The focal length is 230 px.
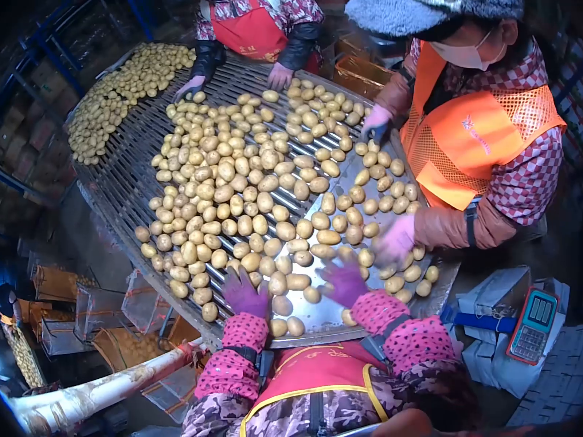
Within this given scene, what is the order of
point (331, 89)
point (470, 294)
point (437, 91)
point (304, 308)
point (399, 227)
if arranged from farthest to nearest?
point (470, 294) > point (331, 89) > point (304, 308) > point (399, 227) > point (437, 91)

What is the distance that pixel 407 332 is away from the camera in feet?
1.15

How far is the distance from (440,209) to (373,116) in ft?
1.20

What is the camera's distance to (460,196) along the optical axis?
19.38 inches

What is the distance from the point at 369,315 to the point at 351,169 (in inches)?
18.23

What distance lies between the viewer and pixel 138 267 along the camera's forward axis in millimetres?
598

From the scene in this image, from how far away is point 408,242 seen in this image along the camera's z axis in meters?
0.55

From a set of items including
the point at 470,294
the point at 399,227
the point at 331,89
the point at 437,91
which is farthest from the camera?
the point at 470,294

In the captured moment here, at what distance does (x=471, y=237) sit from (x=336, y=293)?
14.84 inches

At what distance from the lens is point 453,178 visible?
40.8 cm

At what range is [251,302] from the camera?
0.55 metres

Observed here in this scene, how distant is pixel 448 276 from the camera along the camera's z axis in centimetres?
68.6

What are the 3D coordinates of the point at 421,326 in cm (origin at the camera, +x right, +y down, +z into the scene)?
(24.7, 20.6, 34.0)

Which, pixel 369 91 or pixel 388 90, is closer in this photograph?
pixel 388 90

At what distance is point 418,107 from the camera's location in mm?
416

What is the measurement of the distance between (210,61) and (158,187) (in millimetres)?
603

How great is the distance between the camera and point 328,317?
0.60 m

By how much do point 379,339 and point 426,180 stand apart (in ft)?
1.33

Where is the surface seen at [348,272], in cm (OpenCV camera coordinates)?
(14.6, 13.7, 55.0)

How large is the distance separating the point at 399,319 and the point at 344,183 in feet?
1.48

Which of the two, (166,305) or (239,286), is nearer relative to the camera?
(239,286)

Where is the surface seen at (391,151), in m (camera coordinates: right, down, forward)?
(0.359, -0.243, 0.726)

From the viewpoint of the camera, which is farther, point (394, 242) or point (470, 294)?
point (470, 294)
